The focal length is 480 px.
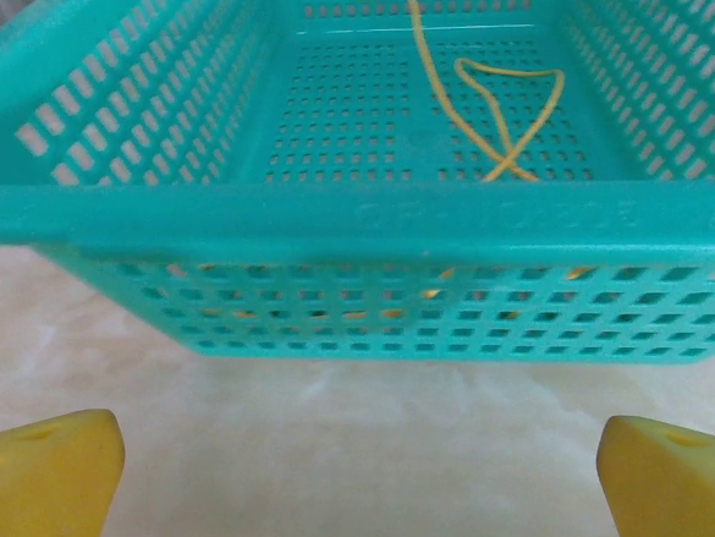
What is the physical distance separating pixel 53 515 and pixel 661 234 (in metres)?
0.105

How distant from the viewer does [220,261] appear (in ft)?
0.279

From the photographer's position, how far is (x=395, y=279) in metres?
0.110

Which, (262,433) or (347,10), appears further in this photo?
(347,10)

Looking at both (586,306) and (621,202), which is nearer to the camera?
(621,202)

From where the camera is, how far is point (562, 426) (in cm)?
15.9

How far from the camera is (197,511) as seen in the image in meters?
0.148

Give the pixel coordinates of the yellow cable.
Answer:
(502, 125)

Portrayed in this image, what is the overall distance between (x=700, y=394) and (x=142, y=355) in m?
0.203

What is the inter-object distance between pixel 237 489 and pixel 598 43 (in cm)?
29.4

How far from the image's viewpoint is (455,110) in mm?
282

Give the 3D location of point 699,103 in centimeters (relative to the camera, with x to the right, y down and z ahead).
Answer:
(13.7, -6.6, 19.1)

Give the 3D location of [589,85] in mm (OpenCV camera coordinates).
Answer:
(135, -106, 276)

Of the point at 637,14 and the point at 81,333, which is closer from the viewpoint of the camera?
the point at 81,333

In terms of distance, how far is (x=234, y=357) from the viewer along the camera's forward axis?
7.23 inches

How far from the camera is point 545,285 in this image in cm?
11.0

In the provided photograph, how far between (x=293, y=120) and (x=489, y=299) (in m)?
0.204

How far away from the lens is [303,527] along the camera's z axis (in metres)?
0.143
